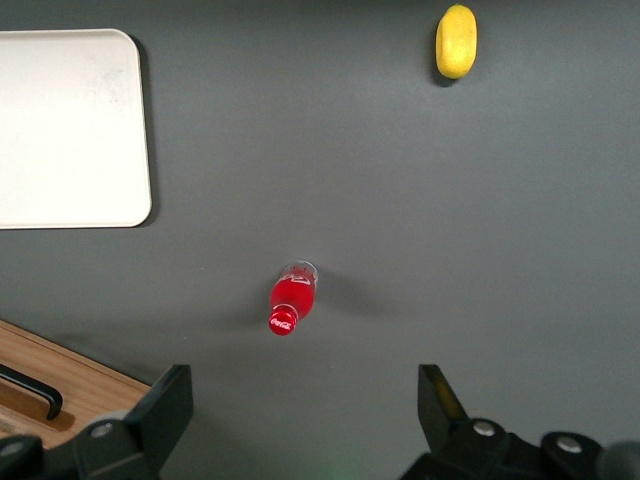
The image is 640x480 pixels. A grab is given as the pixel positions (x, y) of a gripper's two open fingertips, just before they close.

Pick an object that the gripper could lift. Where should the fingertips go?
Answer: [[262, 323], [312, 318]]

